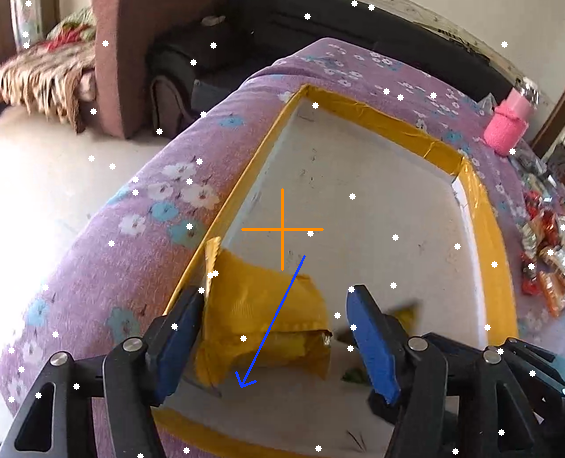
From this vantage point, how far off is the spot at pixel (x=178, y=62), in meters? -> 0.970 m
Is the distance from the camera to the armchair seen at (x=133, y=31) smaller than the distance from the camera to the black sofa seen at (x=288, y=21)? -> yes
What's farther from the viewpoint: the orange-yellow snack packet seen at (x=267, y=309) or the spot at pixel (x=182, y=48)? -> the spot at pixel (x=182, y=48)
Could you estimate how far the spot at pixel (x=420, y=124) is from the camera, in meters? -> 0.346 m
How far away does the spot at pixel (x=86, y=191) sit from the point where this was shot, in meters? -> 1.008 m
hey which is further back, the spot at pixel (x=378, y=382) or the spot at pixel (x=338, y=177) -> the spot at pixel (x=338, y=177)
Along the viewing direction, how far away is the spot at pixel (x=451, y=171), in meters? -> 0.285 m
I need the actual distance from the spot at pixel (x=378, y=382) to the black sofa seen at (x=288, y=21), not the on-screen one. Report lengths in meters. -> 1.627 m
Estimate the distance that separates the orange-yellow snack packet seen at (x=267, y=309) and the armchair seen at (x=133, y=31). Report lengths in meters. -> 1.267 m
